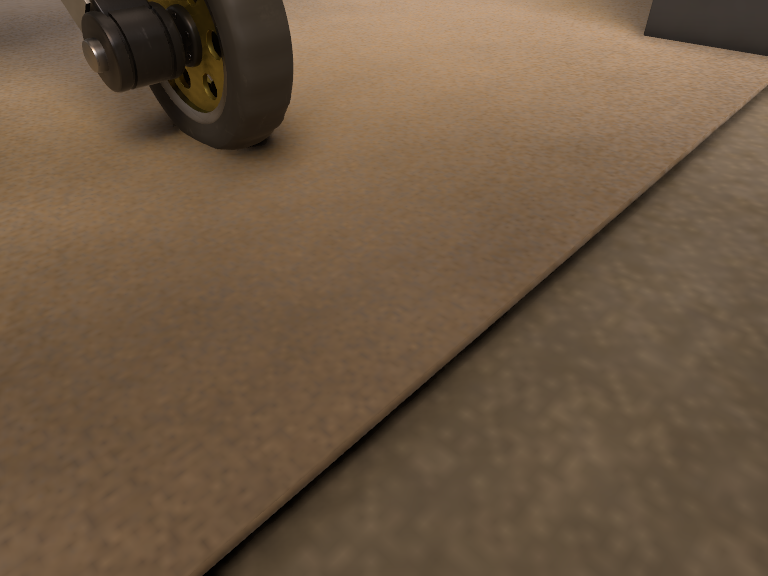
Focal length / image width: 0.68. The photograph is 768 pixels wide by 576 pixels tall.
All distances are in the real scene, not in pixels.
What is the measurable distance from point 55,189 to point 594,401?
1.448 ft

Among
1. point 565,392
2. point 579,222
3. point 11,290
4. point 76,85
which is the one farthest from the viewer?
point 76,85

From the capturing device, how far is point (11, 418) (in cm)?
25.9

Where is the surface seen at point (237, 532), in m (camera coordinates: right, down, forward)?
(-0.059, 0.098, 0.213)

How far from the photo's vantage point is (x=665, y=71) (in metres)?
0.67

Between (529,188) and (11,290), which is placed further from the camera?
(529,188)

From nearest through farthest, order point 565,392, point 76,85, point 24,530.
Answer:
point 24,530
point 565,392
point 76,85

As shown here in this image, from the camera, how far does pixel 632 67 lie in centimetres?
68.1

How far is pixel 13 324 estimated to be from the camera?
312 millimetres

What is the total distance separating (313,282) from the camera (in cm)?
34.0

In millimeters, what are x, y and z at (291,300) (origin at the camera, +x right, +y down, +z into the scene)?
(-57, 8, 326)

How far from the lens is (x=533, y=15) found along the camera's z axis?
0.92m

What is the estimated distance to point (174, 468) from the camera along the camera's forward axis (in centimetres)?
23.6

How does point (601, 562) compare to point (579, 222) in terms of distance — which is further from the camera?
point (579, 222)

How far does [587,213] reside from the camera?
40.2 centimetres

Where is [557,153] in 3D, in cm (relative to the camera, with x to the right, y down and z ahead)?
(15.9, -12.3, 48.5)

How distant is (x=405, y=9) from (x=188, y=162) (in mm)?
663

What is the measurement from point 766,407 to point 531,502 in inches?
5.59

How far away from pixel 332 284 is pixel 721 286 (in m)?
0.26

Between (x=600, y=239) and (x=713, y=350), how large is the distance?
120 millimetres

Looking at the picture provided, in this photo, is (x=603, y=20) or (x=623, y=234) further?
(x=603, y=20)

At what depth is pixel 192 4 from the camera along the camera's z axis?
43.8 centimetres

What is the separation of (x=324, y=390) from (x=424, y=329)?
0.07 metres
